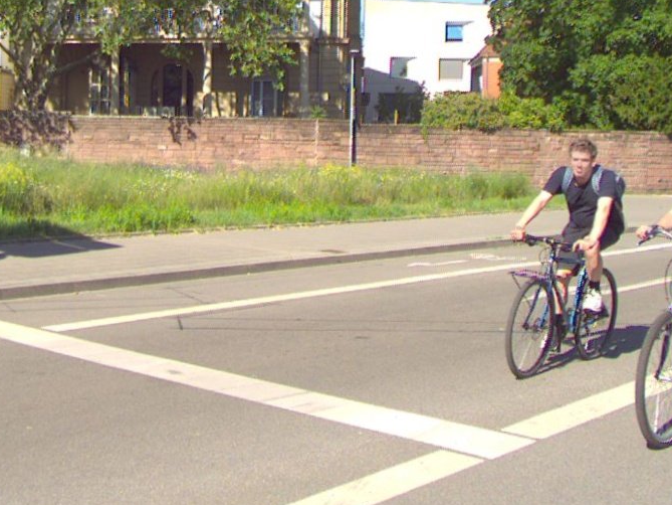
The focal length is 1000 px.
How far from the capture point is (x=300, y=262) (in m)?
14.3

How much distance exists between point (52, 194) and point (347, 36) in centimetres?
3314

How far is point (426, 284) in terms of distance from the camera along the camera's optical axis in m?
12.5

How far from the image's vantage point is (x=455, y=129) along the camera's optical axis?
3711 centimetres

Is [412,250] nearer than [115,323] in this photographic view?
No

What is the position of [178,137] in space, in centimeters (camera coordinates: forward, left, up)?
(3589, 568, 398)

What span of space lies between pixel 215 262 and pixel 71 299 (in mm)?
3099

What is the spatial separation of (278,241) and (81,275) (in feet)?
15.6

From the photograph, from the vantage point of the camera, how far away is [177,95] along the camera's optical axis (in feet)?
186

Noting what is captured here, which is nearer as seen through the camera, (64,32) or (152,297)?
(152,297)

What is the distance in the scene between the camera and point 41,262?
471 inches

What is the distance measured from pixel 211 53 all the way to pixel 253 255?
33111 millimetres

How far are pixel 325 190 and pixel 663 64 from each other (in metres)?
22.4

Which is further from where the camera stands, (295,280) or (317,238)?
(317,238)

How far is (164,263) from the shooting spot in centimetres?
1259

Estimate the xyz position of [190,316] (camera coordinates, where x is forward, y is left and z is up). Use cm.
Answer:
(945, 137, -59)

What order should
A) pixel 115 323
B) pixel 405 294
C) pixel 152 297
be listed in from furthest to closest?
pixel 405 294
pixel 152 297
pixel 115 323

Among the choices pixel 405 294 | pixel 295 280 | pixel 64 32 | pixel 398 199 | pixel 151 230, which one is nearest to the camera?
pixel 405 294

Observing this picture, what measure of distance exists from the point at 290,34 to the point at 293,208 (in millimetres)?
27374

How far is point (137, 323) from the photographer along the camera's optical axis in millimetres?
8927

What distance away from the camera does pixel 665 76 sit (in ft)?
133

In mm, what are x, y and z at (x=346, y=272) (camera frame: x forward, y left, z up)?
(13553, -91, -238)

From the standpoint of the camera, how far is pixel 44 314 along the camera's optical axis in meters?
9.19
